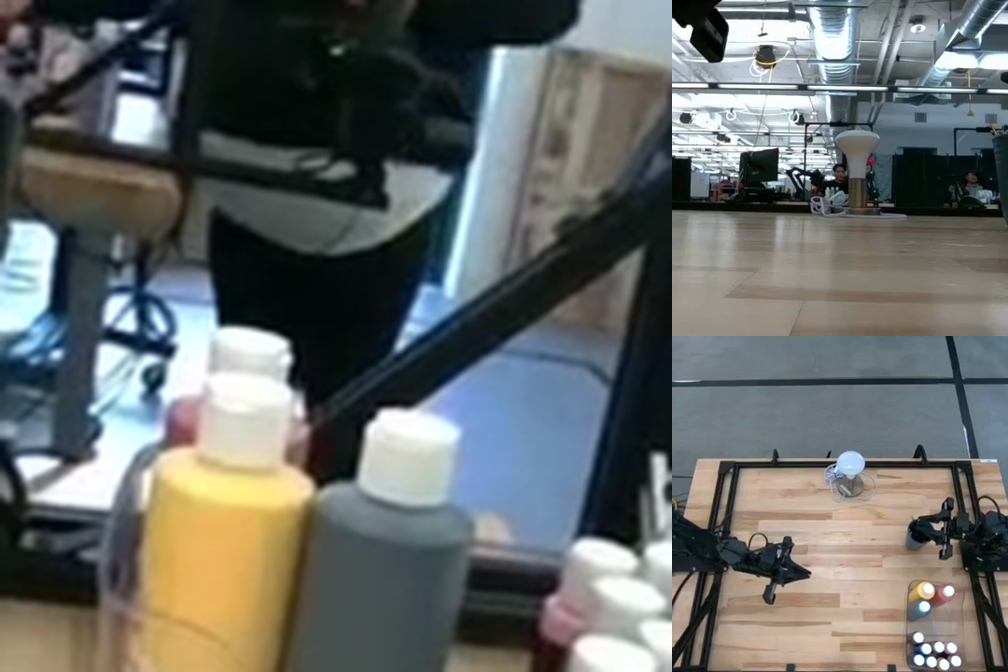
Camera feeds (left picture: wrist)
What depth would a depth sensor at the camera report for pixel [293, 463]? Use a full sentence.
The distance between the lens and pixel [293, 463] is 0.46 metres.
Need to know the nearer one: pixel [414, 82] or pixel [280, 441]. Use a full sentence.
Of pixel [414, 82] and pixel [280, 441], nearest the camera position is pixel [280, 441].
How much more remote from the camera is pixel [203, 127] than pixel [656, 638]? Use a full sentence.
Subtracting the depth of pixel [656, 638] from that of pixel [203, 127] gives 1.68 metres.
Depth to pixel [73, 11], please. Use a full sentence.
In this image, the depth of pixel [73, 11] is roughly 2.12 metres.
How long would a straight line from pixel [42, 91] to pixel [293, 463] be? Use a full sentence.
In the real scene, pixel [42, 91] and pixel [293, 463] are separated by 1.70 metres, point to point.
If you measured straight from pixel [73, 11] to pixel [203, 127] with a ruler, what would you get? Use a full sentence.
The straight-line distance between pixel [73, 11] and pixel [203, 127] is 0.24 metres.
